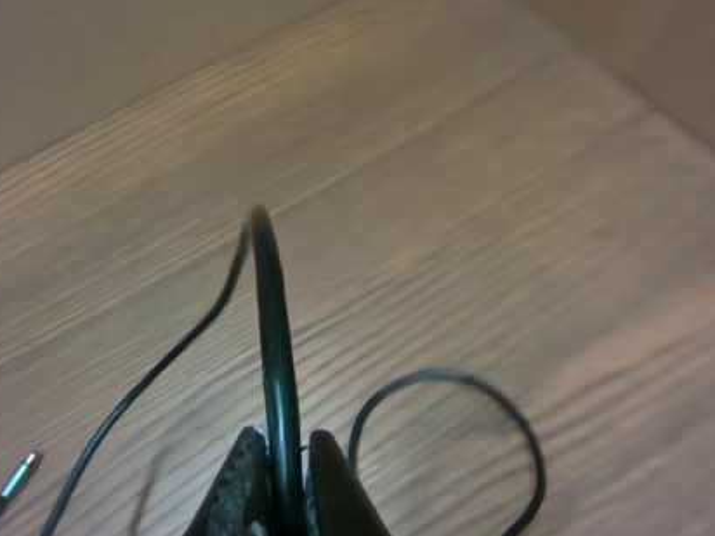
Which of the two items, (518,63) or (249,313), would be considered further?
(518,63)

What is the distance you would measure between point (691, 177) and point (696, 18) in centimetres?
11.0

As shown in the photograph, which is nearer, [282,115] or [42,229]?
[42,229]

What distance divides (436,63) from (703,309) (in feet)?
0.898

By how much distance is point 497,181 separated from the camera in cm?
42.8

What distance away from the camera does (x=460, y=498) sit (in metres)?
0.330

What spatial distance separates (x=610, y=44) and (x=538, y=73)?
0.189 ft

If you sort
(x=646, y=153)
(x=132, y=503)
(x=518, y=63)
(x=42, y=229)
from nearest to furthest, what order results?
(x=132, y=503)
(x=42, y=229)
(x=646, y=153)
(x=518, y=63)

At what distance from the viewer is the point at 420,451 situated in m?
0.341

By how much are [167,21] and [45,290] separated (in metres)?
0.233

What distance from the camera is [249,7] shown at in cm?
47.2

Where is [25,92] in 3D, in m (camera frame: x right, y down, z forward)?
(-0.255, -0.135, 0.403)

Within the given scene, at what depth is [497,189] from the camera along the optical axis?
1.395ft

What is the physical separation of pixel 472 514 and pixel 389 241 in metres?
0.181

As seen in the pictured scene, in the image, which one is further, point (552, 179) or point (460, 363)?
point (552, 179)

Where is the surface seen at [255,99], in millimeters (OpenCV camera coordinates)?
(-87, -143, 467)

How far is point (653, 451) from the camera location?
342mm

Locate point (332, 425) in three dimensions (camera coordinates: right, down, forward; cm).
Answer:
(-1.6, 9.6, 34.7)

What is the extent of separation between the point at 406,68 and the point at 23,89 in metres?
0.309

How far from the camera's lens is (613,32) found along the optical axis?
461 millimetres

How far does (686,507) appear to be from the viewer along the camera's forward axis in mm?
330

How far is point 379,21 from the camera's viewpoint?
0.509 meters

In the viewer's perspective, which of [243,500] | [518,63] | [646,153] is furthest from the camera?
[518,63]
